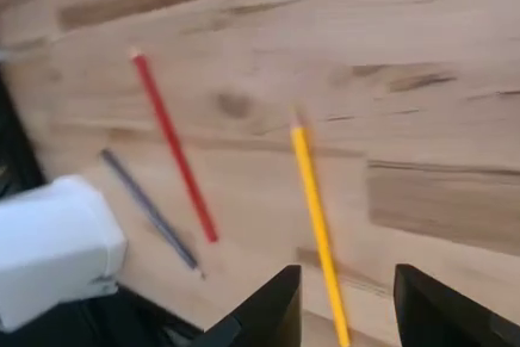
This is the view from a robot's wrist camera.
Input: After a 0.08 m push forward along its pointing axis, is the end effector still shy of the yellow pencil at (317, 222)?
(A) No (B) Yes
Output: (B)
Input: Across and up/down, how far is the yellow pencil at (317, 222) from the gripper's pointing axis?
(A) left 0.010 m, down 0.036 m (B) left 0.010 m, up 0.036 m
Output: (A)
